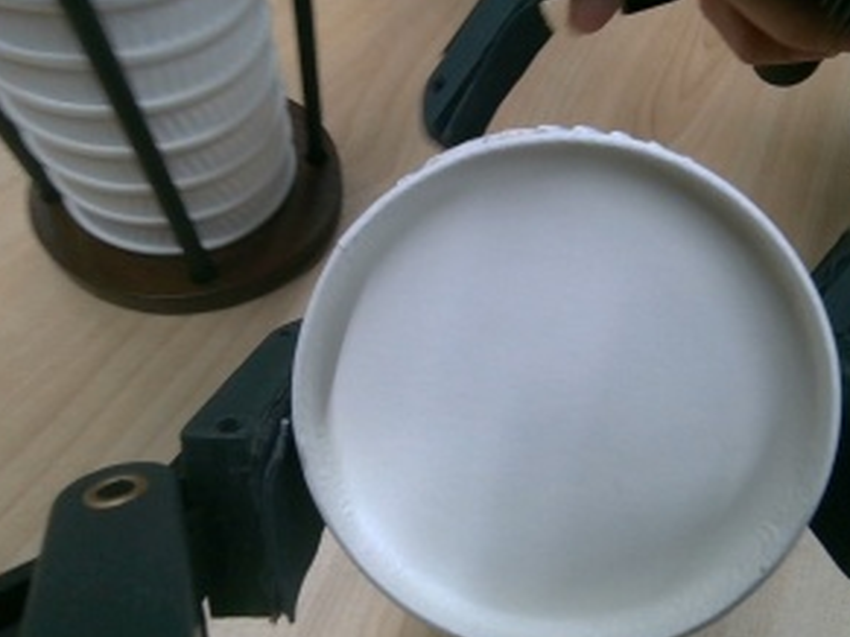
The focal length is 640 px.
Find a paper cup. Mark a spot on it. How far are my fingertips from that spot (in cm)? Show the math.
Where the fingertips would meet: pixel (539, 360), depth: about 11.4 cm
Paper cup: pixel (565, 404), depth: about 7.4 cm
Forward = object depth - fingertip depth = 7.4 - 11.4 = -4.0 cm
Right of the fingertips: about 0.0 cm
Down from the fingertips: about 0.3 cm
Total distance = sqrt(forward^2 + right^2 + down^2) = sqrt((-4.0)^2 + 0.0^2 + 0.3^2) = 4.0 cm
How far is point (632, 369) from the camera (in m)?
0.073
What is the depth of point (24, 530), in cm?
17.4
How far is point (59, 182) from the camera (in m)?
0.195
